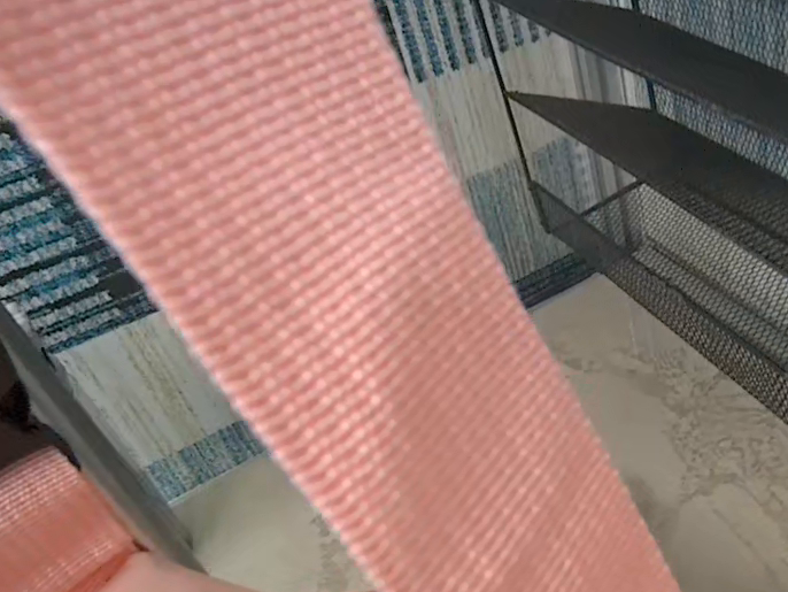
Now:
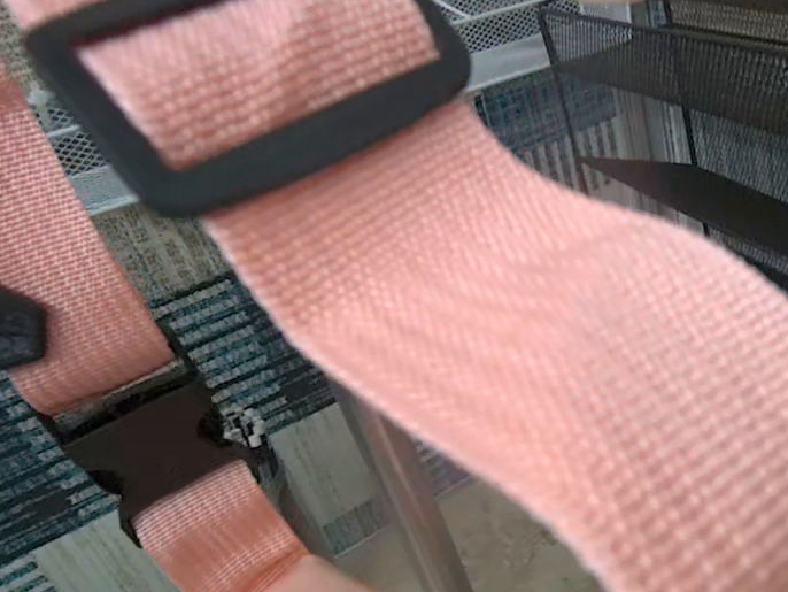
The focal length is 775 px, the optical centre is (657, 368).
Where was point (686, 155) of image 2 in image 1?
out of view
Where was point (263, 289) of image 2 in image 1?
moved
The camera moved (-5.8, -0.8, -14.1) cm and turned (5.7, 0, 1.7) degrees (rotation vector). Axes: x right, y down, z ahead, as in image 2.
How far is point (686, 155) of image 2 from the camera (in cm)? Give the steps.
Match in image 1: out of view, so can't triangulate
Estimated depth ≈ 77.5 cm
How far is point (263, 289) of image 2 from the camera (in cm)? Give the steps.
Match in image 1: it moved, so can't triangulate
Estimated depth ≈ 9.2 cm
